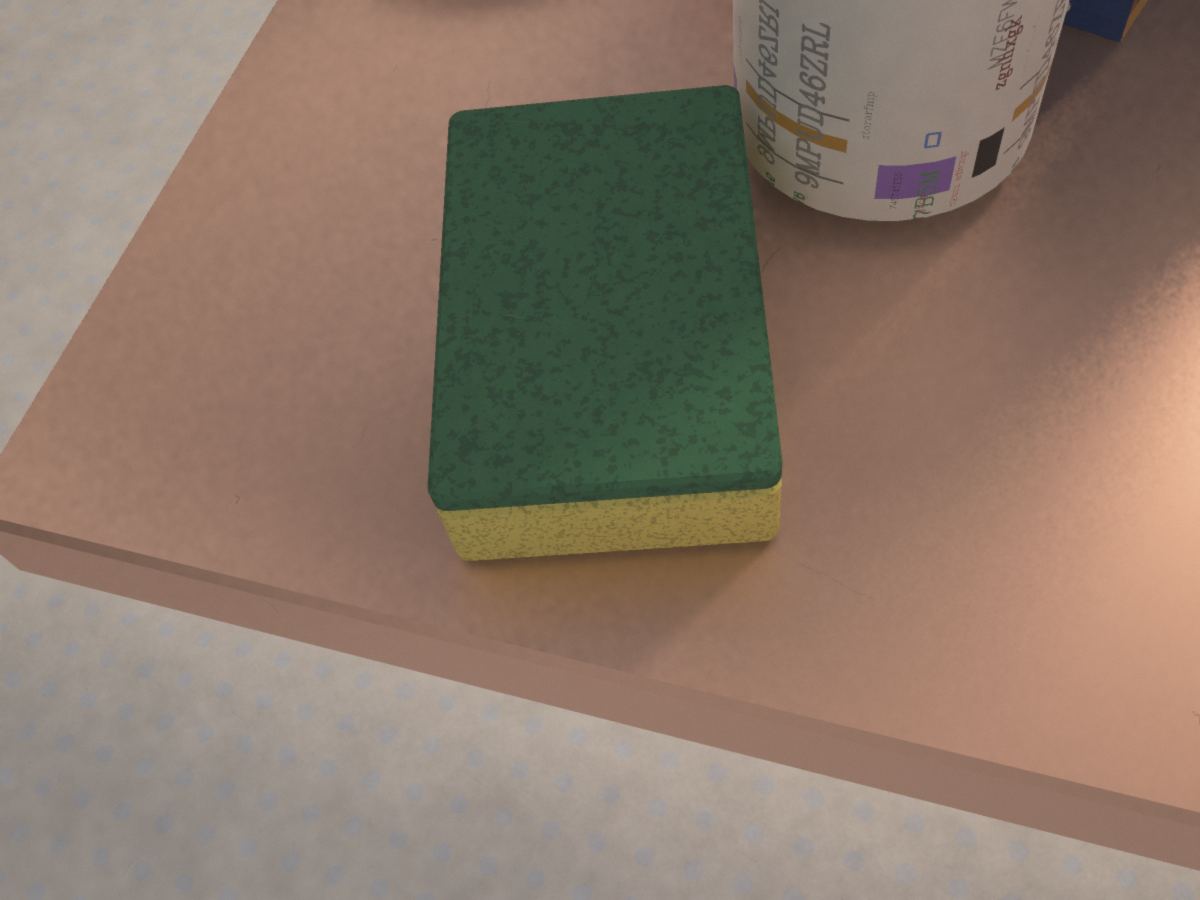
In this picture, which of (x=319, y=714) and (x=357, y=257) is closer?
(x=357, y=257)

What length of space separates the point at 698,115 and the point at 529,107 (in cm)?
3.9

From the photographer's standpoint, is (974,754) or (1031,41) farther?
(1031,41)

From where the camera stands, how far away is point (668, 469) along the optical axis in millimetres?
222

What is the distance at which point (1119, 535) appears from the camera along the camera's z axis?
0.777 ft

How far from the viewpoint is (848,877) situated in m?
1.036

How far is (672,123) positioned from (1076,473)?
0.114m

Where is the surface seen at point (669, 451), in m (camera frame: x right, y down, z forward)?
(0.013, 0.000, 0.224)

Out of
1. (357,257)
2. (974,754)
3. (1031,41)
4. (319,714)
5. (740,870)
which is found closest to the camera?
(974,754)

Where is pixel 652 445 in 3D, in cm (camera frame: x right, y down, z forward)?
(1.0, -0.1, 22.5)

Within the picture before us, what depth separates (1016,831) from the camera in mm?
1040

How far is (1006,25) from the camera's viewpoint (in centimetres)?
23.2

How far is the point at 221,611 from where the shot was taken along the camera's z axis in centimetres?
27.2

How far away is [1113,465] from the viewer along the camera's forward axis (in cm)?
24.5

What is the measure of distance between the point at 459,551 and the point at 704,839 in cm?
89.0

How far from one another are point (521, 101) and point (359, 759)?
0.927m

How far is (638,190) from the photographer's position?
25.8 centimetres

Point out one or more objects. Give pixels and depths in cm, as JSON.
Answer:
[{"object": "sponge", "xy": [602, 331], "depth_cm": 24.0}]
